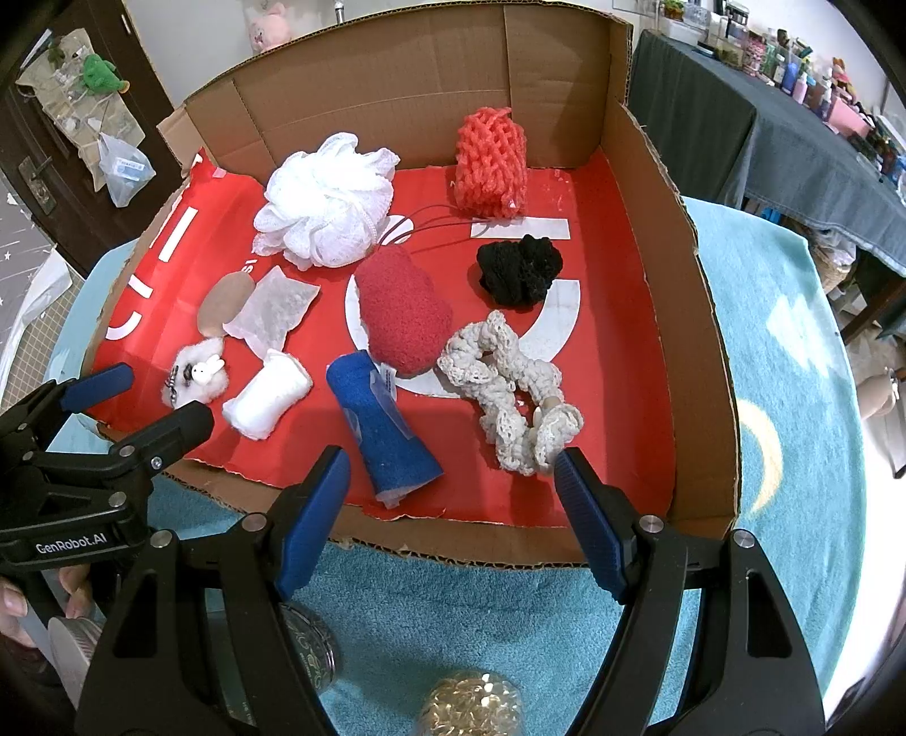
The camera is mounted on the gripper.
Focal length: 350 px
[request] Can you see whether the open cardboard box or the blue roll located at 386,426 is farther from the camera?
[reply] the blue roll
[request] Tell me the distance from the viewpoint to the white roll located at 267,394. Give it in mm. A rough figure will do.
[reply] around 158 millimetres
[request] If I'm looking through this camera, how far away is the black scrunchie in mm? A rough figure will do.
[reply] around 165 millimetres
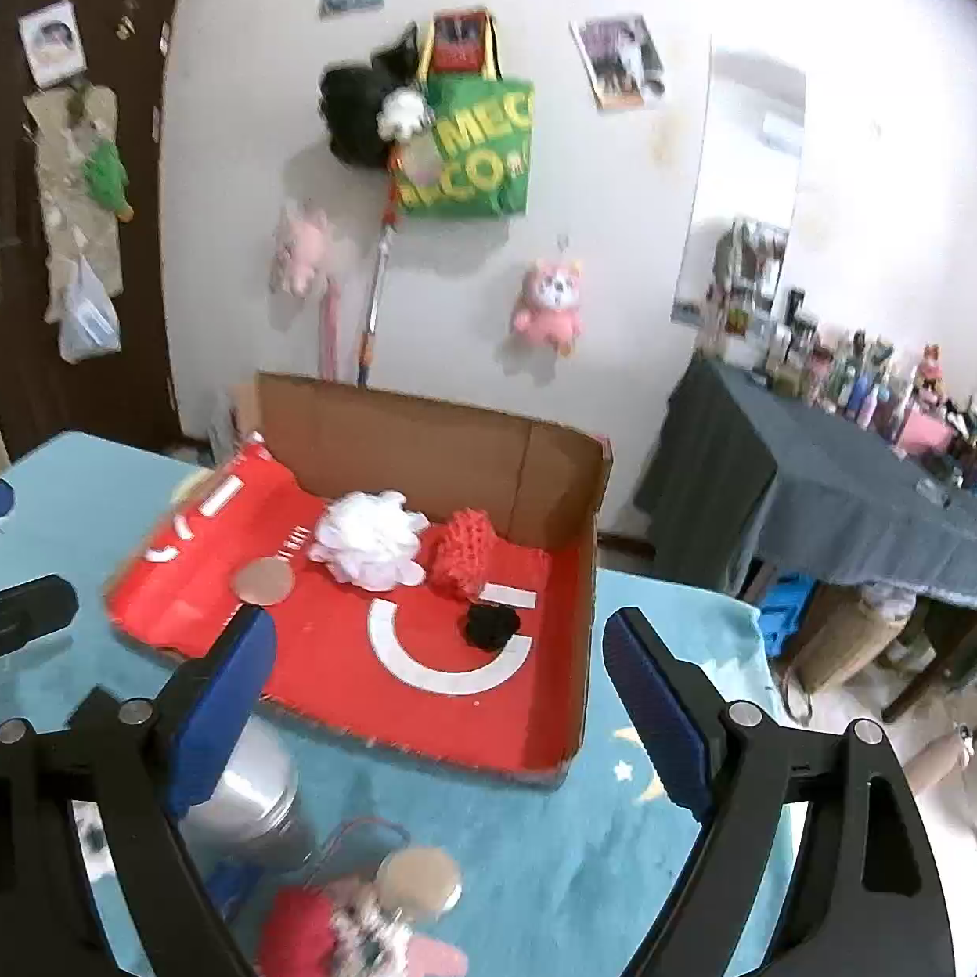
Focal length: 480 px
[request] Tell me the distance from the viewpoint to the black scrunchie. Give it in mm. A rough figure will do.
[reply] around 367 millimetres
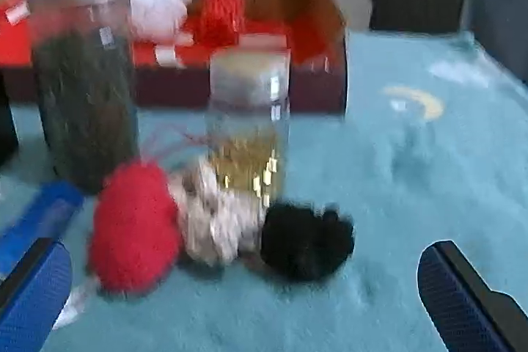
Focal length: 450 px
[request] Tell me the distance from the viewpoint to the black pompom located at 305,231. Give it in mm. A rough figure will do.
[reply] around 183 millimetres
